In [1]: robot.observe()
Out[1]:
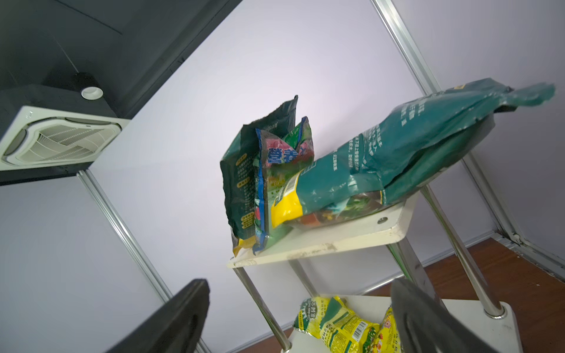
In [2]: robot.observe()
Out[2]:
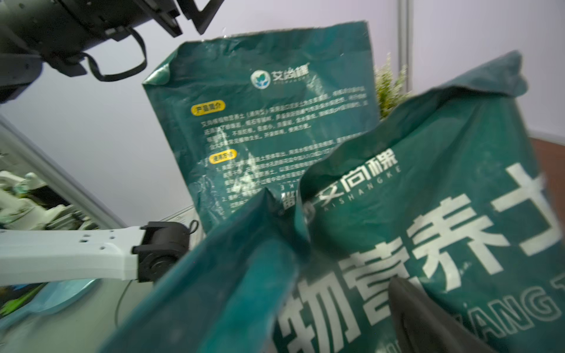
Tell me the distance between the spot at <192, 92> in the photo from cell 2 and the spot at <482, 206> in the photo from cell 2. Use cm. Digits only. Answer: 21.4
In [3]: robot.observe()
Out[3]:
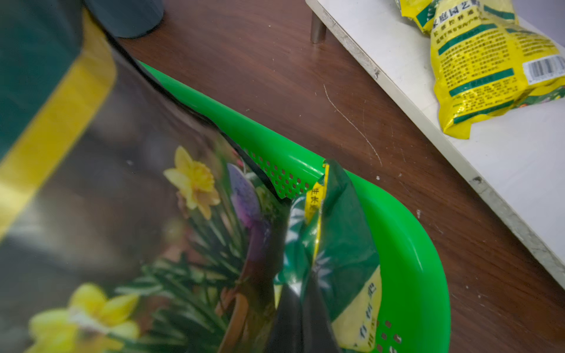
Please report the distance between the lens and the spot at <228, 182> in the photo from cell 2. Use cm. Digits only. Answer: 20.5
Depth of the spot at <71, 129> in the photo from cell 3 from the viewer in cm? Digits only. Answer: 6.1
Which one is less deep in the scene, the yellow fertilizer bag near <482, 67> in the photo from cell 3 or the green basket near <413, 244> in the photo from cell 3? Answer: green basket
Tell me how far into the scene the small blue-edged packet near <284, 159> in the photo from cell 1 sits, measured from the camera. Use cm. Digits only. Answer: 35.5
